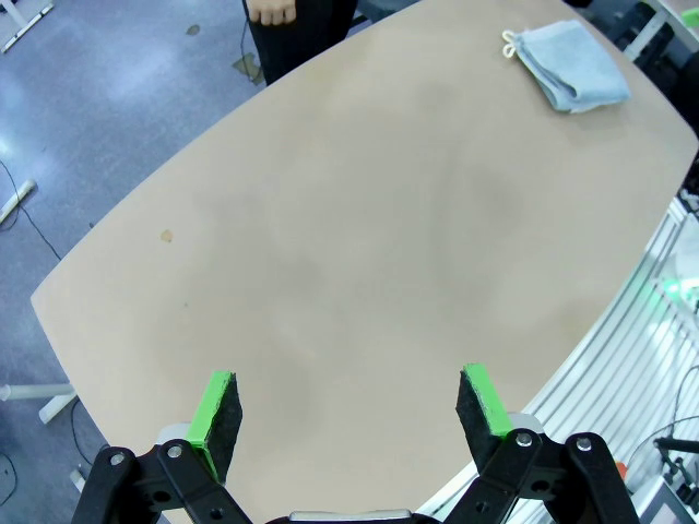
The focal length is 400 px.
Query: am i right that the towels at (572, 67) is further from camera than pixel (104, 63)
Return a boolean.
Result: False
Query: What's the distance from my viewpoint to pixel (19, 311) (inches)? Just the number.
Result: 52.9
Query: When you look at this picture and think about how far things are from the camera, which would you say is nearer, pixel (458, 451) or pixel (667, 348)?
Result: pixel (458, 451)
